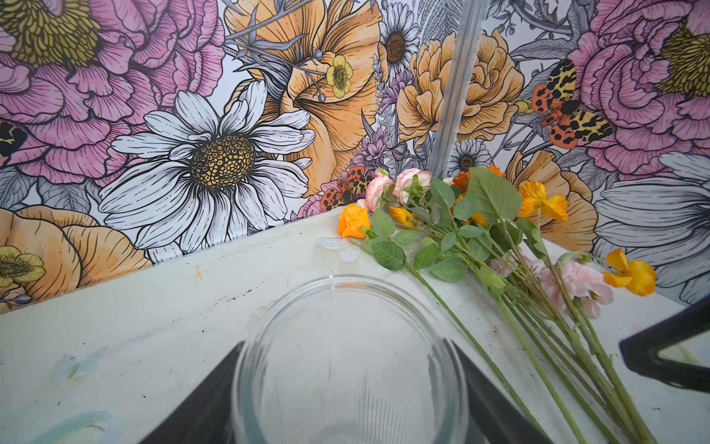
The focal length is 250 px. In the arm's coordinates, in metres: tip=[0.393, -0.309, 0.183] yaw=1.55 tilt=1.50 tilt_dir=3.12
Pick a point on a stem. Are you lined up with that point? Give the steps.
Stem: at (410, 269)
Where the gripper would land, going straight down: below the image
Gap right in the image ≈ 0.106 m
Gap up in the image ≈ 0.237 m
Image right, in the arm's axes = (cos(yaw), sin(yaw)) = (cos(1.55), sin(1.55)) = (0.021, 1.000)
Image up, in the arm's axes = (-sin(yaw), cos(yaw)) = (-1.000, 0.021)
Move = gap right × image right + gap up × image up = 0.106 × (0.021, 1.000) + 0.237 × (-1.000, 0.021) = (-0.235, 0.111) m
Goal = tip + move = (0.393, -0.309) + (-0.235, 0.111) = (0.158, -0.198) m
Length of the move = √((-0.235)² + 0.111²) = 0.260 m
Lined up (within 0.02 m)? 0.260 ≥ 0.02, so no
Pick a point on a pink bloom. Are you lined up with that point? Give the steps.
Pink bloom: at (408, 174)
Where the gripper would land, going straight down: below the image
Gap right in the image ≈ 0.117 m
Gap up in the image ≈ 0.380 m
Image right, in the arm's axes = (cos(yaw), sin(yaw)) = (cos(1.55), sin(1.55)) = (0.021, 1.000)
Image up, in the arm's axes = (-sin(yaw), cos(yaw)) = (-1.000, 0.021)
Move = gap right × image right + gap up × image up = 0.117 × (0.021, 1.000) + 0.380 × (-1.000, 0.021) = (-0.378, 0.125) m
Goal = tip + move = (0.393, -0.309) + (-0.378, 0.125) = (0.015, -0.184) m
Length of the move = √((-0.378)² + 0.125²) = 0.398 m
Lined up (within 0.02 m)? 0.398 ≥ 0.02, so no
